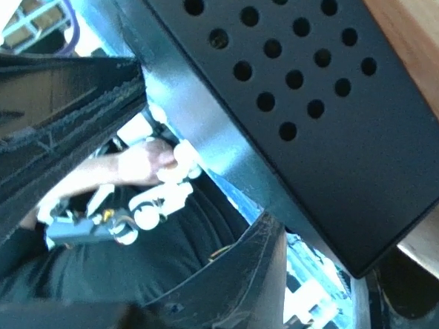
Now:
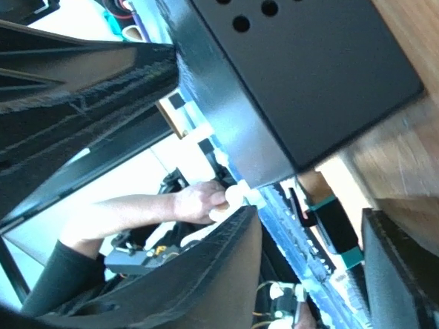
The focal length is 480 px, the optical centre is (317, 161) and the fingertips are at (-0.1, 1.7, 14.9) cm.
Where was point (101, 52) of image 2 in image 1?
[55, 70]
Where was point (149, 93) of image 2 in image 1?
[119, 117]
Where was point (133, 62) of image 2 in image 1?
[98, 83]
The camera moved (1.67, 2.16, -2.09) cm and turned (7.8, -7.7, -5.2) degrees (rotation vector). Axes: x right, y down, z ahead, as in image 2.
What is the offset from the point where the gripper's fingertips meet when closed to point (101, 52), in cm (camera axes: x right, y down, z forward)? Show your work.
In image 1: (55, 70)
Lens distortion: small
With the camera's turn undone = (55, 70) rotated by (-7.8, 7.7, 5.2) degrees = (143, 121)
Parallax in y = 121 - 52 = 69 px
Pixels from centre = 121 - 161 = -40 px
Depth = (focal length · move down - pixels from centre · move ahead) / parallax = (480 · 2.16 - (-40) · (-2.09)) / 69 = (1036.8 - 83.6) / 69 = 953.2 / 69 = 13.8 cm
Right of the camera = (x - centre x) · depth / focal length = (101 - 317) · 13.8 / 480 = -6.2 cm
Down from the camera = (y - centre y) · depth / focal length = (52 - 161) · 13.8 / 480 = -3.1 cm
Offset = (right, down, depth) - fingertips = (-6.2, -3.1, 13.8) - (-0.1, 1.7, 14.9) = (-6.1, -4.8, -1.1) cm
Between the fingers? no
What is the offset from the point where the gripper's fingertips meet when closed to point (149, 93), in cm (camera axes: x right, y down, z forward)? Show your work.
In image 1: (119, 117)
Lens distortion: small
With the camera's turn undone = (119, 117) rotated by (-7.8, 7.7, 5.2) degrees = (193, 169)
Parallax in y = 169 - 93 = 76 px
Pixels from centre = 169 - 161 = 8 px
Depth = (focal length · move down - pixels from centre · move ahead) / parallax = (480 · 2.16 - 8 · (-2.09)) / 76 = (1036.8 - (-16.72)) / 76 = 1053.52 / 76 = 13.9 cm
Right of the camera = (x - centre x) · depth / focal length = (149 - 317) · 13.9 / 480 = -4.9 cm
Down from the camera = (y - centre y) · depth / focal length = (93 - 161) · 13.9 / 480 = -2.0 cm
Offset = (right, down, depth) - fingertips = (-4.9, -2.0, 13.9) - (-0.1, 1.7, 14.9) = (-4.8, -3.7, -1.0) cm
Between the fingers? no
